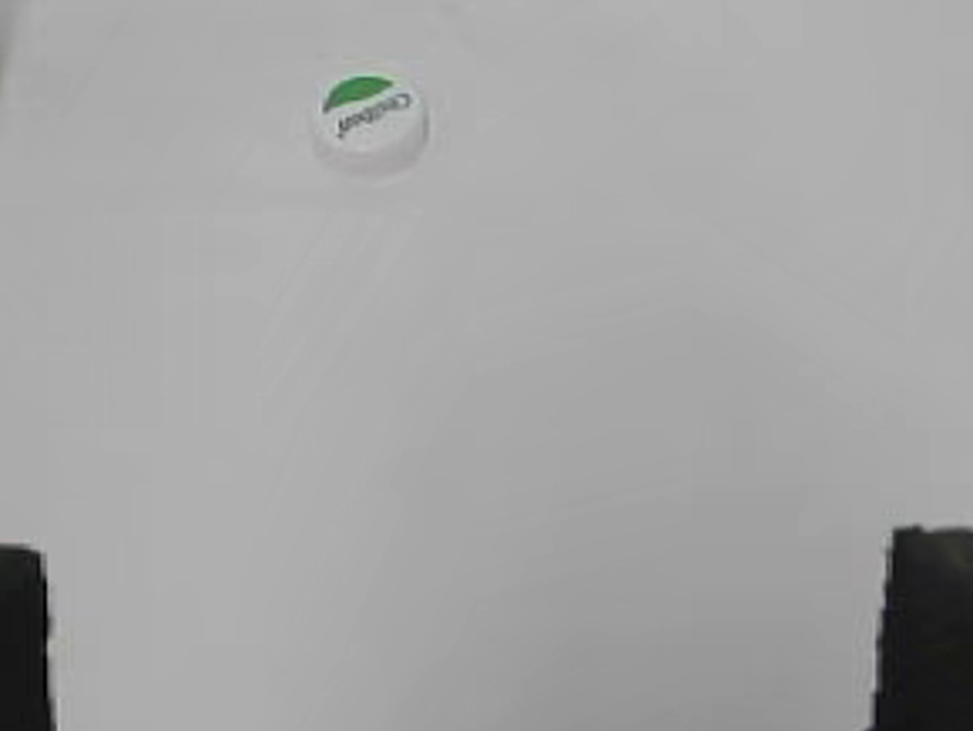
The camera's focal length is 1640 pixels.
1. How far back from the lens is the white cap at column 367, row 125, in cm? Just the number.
43.1
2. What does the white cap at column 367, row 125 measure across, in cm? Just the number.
3.0
